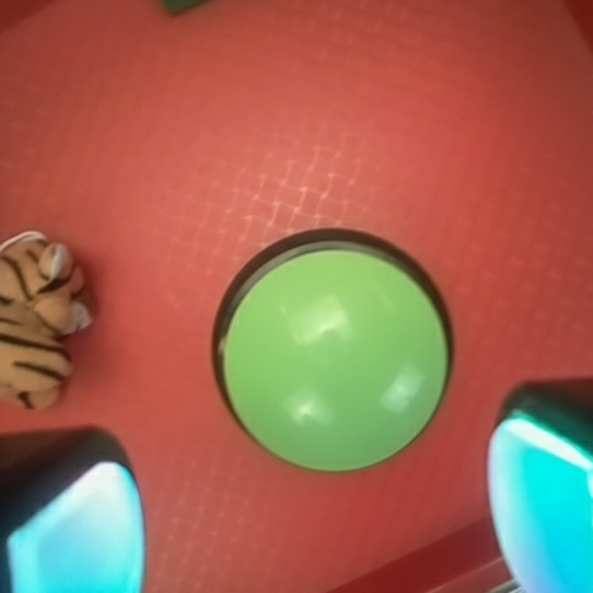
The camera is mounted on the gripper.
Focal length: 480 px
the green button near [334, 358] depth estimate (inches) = 5.8
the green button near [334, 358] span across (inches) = 2.9
